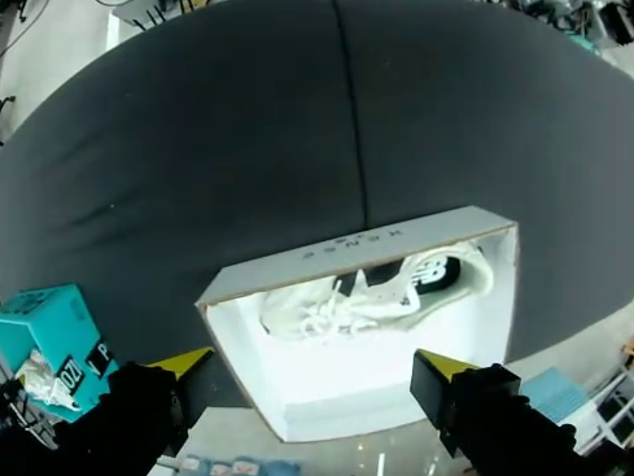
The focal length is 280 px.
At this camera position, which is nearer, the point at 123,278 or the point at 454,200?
the point at 454,200

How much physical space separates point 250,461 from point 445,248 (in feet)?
7.89

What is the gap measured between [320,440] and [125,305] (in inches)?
16.23

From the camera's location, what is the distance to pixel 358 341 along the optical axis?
1.311 feet

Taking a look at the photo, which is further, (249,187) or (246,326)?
(246,326)

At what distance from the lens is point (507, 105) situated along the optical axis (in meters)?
0.30

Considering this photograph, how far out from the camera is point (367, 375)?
0.42 meters

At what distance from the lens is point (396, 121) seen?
32.0 centimetres

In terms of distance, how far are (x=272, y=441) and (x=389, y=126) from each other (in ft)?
6.92

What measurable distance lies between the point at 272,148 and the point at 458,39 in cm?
31.8

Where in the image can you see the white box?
(241, 302)

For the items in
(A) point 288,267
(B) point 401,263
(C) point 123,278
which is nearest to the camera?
(B) point 401,263

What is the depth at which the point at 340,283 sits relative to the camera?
290mm

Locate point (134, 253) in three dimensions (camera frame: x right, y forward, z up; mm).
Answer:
(-294, 370, -21)

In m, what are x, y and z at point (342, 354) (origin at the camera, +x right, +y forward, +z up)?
(0.041, 0.406, -0.185)

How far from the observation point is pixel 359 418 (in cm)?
37.8

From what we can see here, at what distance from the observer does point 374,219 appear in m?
0.36

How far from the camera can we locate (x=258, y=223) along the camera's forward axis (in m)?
0.36
